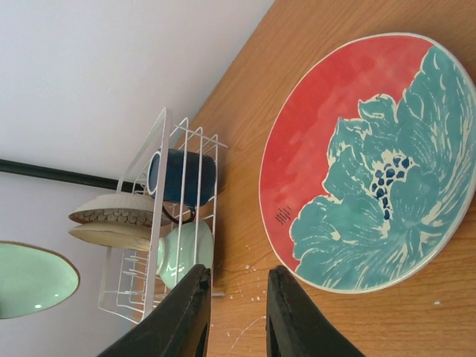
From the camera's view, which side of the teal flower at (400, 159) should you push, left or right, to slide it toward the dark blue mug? right
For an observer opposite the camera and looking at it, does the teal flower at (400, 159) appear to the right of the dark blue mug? no
